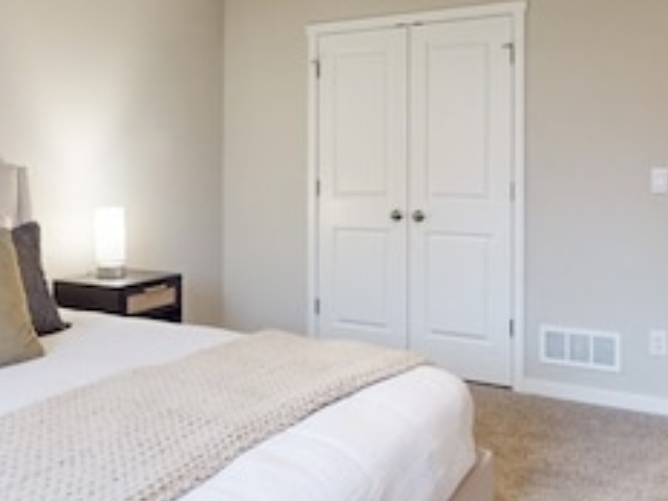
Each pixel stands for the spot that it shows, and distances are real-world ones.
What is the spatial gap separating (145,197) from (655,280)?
8.71ft

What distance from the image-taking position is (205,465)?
154 cm

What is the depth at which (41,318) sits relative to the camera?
2746mm

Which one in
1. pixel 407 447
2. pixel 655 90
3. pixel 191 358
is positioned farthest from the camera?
pixel 655 90

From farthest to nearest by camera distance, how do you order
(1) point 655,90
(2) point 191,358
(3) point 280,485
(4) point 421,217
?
(4) point 421,217 → (1) point 655,90 → (2) point 191,358 → (3) point 280,485

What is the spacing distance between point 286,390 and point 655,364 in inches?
96.0

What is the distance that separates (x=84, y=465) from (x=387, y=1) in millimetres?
3401

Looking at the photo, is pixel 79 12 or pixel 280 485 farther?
pixel 79 12

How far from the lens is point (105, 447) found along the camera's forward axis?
5.26 ft

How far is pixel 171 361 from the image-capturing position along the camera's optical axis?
233cm

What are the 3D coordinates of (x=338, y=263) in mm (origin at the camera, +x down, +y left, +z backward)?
(59, -28, -4643)

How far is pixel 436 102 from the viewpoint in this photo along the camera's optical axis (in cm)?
423

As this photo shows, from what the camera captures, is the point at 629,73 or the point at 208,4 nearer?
the point at 629,73

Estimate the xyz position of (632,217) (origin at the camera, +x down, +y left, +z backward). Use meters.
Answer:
(-0.17, -1.45, -3.78)

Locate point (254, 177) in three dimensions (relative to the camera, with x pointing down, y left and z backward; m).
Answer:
(-0.47, 0.49, -4.81)

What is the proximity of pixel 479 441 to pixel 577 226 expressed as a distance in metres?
1.22

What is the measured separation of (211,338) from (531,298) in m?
2.00

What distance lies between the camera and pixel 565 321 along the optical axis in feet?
13.1

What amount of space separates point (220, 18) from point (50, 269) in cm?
196

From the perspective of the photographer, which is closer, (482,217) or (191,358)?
(191,358)

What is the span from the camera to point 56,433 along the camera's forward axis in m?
1.68

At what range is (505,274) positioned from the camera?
13.6 ft

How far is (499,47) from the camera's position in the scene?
158 inches
